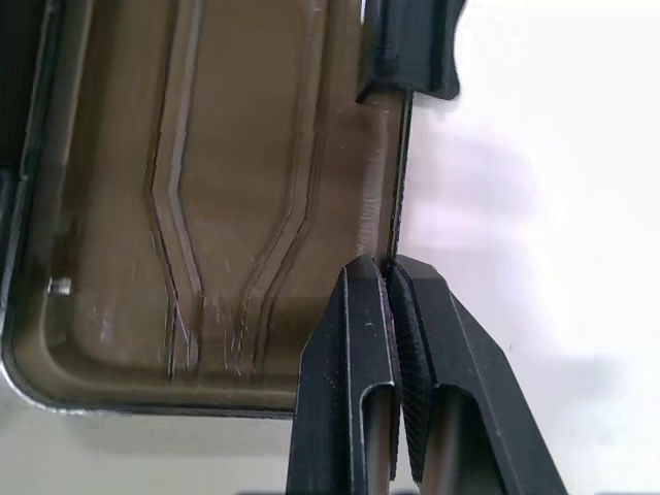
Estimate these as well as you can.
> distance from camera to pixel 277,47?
The camera is 0.107 m from pixel 277,47.
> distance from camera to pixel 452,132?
The camera is 0.120 m from pixel 452,132.
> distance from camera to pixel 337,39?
The camera is 0.110 m from pixel 337,39.
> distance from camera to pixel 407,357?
The camera is 0.069 m from pixel 407,357.
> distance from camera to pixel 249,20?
The camera is 0.107 m from pixel 249,20.
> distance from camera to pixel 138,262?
The camera is 0.094 m from pixel 138,262.
